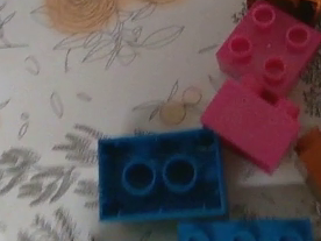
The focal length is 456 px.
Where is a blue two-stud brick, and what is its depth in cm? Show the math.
Location: (162, 175)
Edge pixels: (98, 177), (222, 172)
Size in the image = √((222 - 98)² + (177 - 172)²) = 124 px
True size ≈ 4.8 cm
Distance = focal length × true size / size in the image = 456 × 4.8 / 124 = 17.7 cm
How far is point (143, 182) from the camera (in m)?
0.177
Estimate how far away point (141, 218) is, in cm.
16.7
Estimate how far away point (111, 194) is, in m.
0.176
